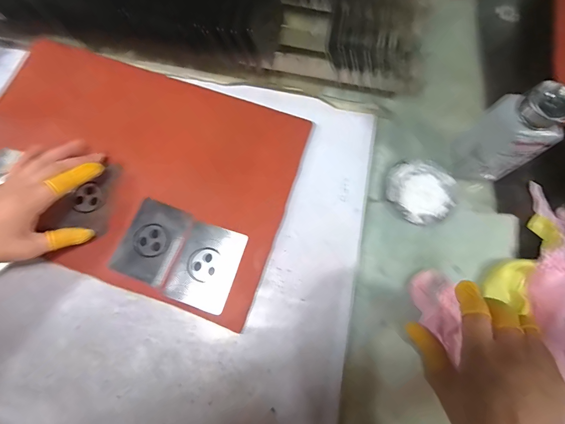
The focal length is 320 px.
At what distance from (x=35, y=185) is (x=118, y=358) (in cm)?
19.2

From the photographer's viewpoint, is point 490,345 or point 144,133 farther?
point 144,133

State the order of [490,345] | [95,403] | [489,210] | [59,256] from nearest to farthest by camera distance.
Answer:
1. [490,345]
2. [95,403]
3. [59,256]
4. [489,210]

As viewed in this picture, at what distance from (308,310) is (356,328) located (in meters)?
0.059

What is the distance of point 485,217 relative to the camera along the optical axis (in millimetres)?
387

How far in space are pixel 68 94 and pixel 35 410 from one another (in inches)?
14.11

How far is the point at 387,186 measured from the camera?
0.387 metres

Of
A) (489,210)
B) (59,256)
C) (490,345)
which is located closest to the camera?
(490,345)

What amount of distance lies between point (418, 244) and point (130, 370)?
0.346 m

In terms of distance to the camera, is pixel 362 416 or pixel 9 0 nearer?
pixel 362 416

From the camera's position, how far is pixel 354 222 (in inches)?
14.65

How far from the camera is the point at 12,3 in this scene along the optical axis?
394 mm

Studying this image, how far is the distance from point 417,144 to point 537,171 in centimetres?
14.3

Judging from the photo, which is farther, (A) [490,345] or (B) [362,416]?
(B) [362,416]

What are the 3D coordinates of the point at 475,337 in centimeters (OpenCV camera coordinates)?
(14.2, 9.2, 23.1)

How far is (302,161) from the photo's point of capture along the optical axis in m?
0.388

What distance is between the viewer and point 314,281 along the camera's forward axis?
0.350 m

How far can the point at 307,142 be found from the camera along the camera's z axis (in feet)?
1.292

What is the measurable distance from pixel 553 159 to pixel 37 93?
63.9 centimetres

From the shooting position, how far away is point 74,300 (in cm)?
33.8

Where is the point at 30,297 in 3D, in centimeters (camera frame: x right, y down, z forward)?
(-27.1, 9.2, 34.1)

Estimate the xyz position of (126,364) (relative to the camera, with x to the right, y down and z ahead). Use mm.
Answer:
(-160, 156, 323)

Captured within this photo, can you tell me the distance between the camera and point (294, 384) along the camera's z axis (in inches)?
12.71
